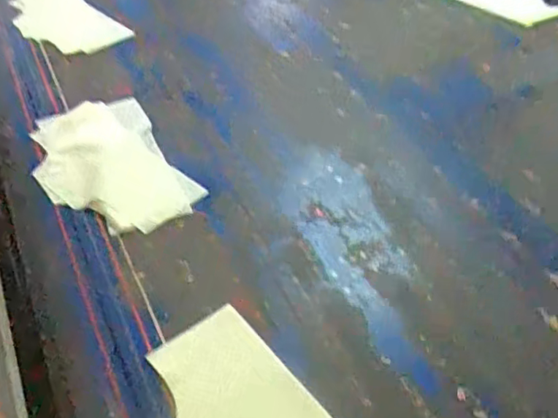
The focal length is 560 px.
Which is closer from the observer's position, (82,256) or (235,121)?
(82,256)

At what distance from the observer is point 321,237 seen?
76.4 cm

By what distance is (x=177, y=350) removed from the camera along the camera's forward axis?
2.031 ft

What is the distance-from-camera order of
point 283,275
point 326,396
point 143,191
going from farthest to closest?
point 143,191
point 283,275
point 326,396

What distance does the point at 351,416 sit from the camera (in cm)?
61.1

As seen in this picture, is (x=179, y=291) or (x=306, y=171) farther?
(x=306, y=171)

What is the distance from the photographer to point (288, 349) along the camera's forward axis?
663mm

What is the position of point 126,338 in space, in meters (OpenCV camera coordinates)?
(-0.171, 0.146, 0.633)

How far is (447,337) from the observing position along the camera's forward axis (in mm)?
635

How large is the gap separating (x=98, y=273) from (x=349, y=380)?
336 mm

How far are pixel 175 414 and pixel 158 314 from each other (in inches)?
4.90

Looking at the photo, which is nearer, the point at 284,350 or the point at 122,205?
the point at 284,350

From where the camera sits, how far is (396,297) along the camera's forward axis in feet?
2.22

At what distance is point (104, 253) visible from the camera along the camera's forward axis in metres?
0.73

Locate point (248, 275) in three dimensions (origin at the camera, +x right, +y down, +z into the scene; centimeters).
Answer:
(-3.9, 8.5, 72.2)

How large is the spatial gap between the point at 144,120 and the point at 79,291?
0.34 meters

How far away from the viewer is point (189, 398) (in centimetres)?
58.1

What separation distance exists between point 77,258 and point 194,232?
155mm

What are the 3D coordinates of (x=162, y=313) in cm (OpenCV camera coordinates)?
(-13.5, 12.1, 65.3)

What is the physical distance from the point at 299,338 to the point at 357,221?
0.19m

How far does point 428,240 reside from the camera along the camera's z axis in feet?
3.18

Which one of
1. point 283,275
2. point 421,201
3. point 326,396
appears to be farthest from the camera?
point 421,201
